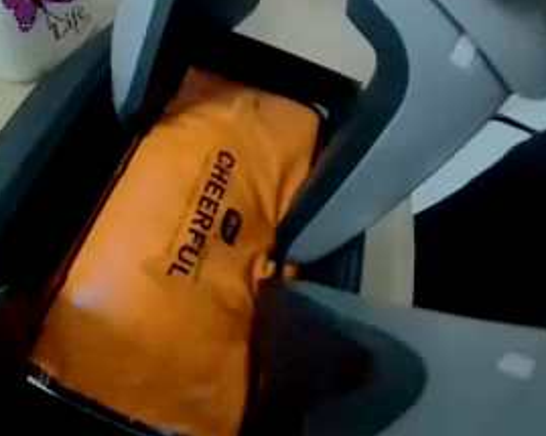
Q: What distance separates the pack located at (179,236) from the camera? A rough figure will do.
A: About 105 mm.
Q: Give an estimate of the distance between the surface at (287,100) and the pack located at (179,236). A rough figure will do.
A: About 88 mm.
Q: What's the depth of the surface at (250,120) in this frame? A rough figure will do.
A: About 133 mm.
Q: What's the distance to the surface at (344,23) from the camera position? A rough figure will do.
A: About 338 mm.
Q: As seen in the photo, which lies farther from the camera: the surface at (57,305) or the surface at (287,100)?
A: The surface at (287,100).
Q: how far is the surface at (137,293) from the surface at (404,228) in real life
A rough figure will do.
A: About 231 mm.
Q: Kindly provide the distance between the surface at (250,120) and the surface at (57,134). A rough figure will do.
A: About 82 mm.
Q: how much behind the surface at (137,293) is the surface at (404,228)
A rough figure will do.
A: About 176 mm.
